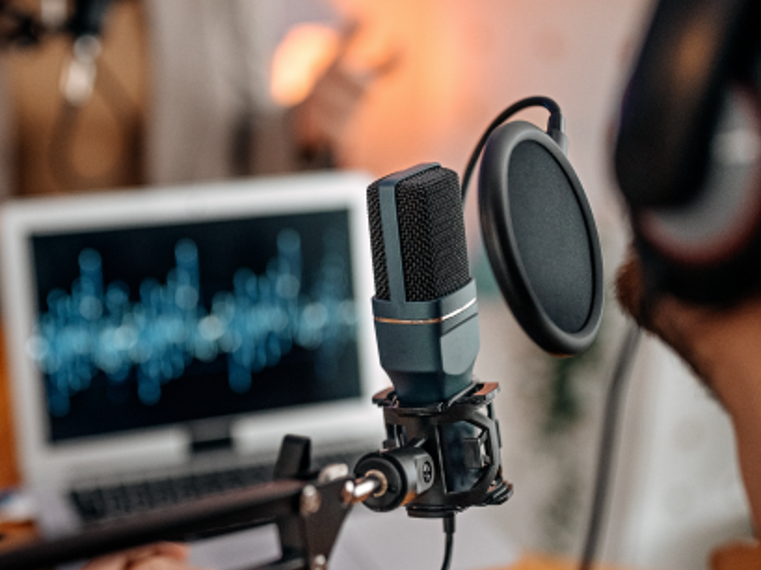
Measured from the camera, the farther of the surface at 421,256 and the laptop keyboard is the laptop keyboard.
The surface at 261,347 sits 107.3 cm from the camera.
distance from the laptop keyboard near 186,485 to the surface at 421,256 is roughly 53.3 cm
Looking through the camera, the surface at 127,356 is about 104.5 cm away.
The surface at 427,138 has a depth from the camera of 163.3 cm.
